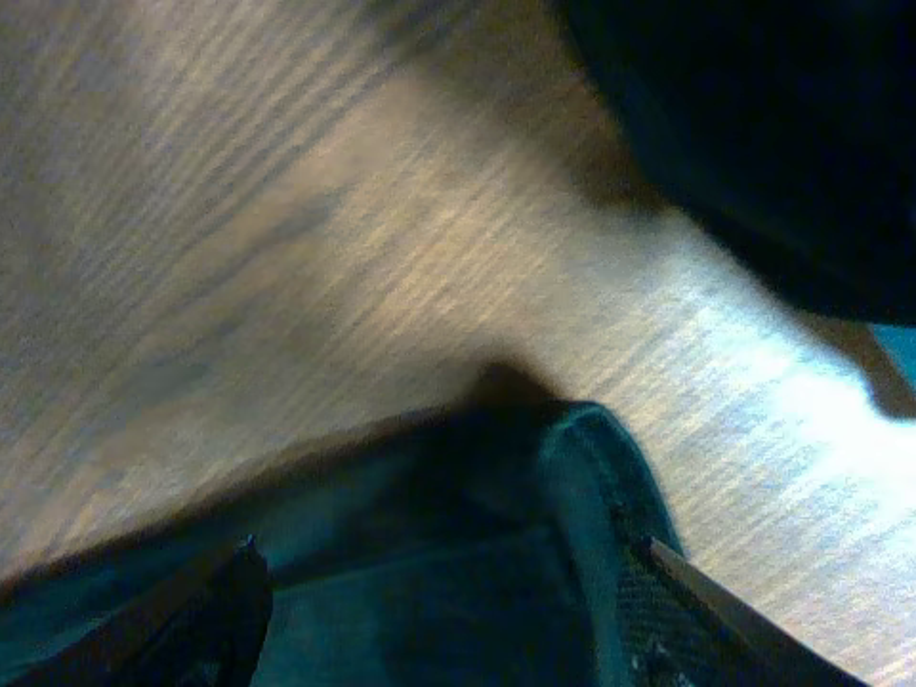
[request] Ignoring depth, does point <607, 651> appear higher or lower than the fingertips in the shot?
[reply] lower
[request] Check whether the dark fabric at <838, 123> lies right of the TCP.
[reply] yes
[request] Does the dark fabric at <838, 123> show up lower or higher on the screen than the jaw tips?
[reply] higher
